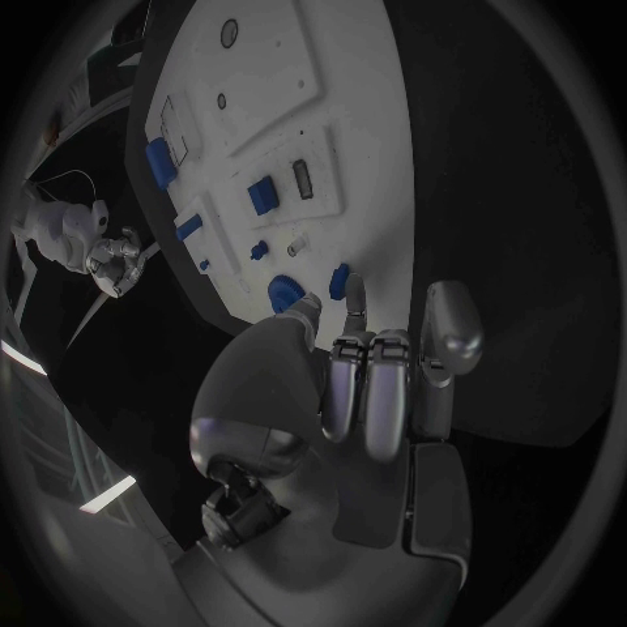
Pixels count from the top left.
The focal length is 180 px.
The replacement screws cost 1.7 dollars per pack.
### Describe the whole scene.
A metallic robotic hand reaches over a pale table that holds flat boards and several blue parts. Another robot hand is visible off to the left, and the surroundings are mostly dark.

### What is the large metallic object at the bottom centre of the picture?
It is a robotic hand with jointed fingers.

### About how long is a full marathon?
A full marathon is about 42.2 kilometres long.

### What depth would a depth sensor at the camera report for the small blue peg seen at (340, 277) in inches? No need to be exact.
6 in.

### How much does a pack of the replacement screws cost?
A pack of the replacement screws costs 1.7 dollars.

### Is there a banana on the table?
No, there isn't.

